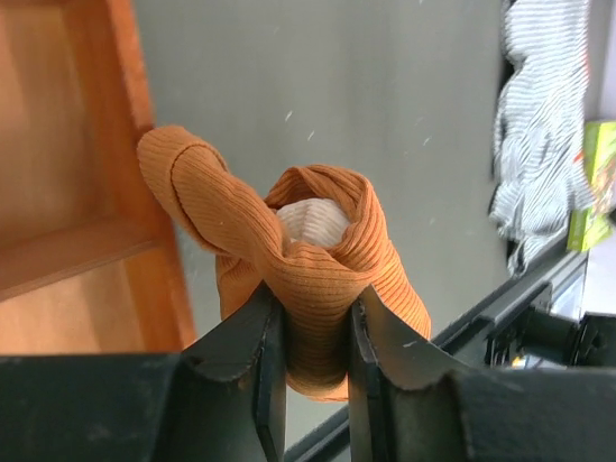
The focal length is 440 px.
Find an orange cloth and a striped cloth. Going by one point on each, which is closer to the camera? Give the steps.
Orange cloth: pixel (315, 280), depth ≈ 10.8 cm
Striped cloth: pixel (542, 187), depth ≈ 55.0 cm
Depths: 10.8 < 55.0
Closer to the camera: orange cloth
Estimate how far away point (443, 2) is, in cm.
33.6
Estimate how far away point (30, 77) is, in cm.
15.8
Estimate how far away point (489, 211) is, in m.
0.46
